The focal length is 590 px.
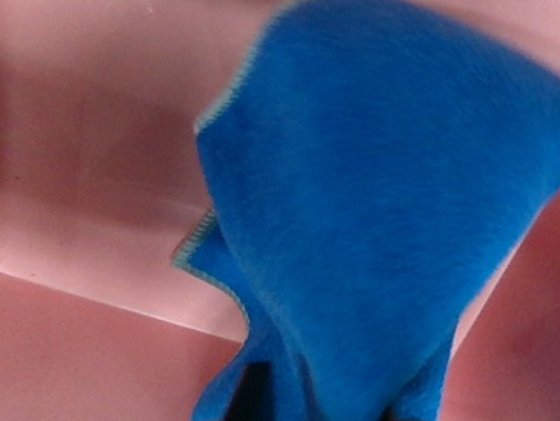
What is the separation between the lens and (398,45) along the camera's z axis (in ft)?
0.52

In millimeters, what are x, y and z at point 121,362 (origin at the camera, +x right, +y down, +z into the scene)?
(-67, 65, 269)

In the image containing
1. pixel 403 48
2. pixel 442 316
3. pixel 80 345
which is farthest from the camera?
pixel 80 345

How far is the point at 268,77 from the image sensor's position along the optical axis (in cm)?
17.3

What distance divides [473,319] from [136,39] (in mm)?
182

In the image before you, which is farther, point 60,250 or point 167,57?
point 60,250

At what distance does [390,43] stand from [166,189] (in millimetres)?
124

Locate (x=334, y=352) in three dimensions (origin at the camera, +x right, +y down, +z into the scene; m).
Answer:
(0.012, 0.031, 0.130)

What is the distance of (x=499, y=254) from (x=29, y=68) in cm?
18.3

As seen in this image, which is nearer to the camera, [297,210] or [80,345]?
[297,210]

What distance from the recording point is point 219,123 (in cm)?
18.8

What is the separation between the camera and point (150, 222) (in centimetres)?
26.0

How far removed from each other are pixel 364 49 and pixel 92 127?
125mm

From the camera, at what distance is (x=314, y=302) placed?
13.5 centimetres

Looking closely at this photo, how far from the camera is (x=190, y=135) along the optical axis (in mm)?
233

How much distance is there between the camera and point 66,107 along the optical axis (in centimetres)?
23.5

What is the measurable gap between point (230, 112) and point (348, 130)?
51mm

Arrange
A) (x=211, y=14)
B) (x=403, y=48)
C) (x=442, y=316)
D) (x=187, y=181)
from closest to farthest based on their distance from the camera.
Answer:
(x=442, y=316) < (x=403, y=48) < (x=211, y=14) < (x=187, y=181)

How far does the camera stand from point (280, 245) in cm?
14.6

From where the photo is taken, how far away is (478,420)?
0.24 metres

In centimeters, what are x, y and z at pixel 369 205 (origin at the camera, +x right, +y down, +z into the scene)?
(2.1, -0.1, 13.7)

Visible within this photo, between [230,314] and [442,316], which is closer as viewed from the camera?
[442,316]
